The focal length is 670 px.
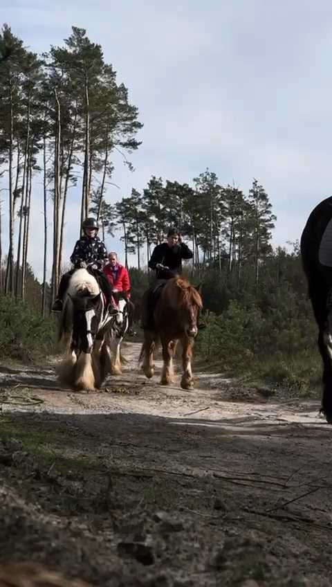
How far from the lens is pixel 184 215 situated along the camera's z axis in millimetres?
67000

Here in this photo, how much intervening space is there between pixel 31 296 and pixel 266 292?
996 inches

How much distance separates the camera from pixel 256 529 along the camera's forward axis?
291 centimetres

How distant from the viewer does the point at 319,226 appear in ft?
23.4

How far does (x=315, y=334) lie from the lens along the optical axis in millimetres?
14914

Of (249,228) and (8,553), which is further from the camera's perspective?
(249,228)

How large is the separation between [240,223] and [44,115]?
111ft

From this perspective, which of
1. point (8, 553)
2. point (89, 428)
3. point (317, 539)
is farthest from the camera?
point (89, 428)

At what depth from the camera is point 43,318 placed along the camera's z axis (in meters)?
19.5

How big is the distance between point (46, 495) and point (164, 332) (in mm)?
9251

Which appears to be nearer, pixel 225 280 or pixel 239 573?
pixel 239 573

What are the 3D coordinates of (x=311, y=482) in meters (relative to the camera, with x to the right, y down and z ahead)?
(0.99, 1.28, 4.52)

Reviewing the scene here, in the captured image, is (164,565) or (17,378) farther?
(17,378)

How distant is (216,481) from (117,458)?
2.47 ft

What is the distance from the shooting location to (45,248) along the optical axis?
46625 millimetres

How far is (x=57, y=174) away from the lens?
128ft

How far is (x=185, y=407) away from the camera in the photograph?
8.91 metres

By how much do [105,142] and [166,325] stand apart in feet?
93.5

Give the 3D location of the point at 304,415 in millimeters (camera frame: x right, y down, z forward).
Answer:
(1794, 1580, 8633)

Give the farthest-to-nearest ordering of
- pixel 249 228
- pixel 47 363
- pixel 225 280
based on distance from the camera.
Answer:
1. pixel 249 228
2. pixel 225 280
3. pixel 47 363

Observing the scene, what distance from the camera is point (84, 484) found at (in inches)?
125

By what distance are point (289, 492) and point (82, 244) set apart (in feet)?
25.7

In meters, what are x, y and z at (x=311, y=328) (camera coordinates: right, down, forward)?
(3.32, 0.80, 15.23)
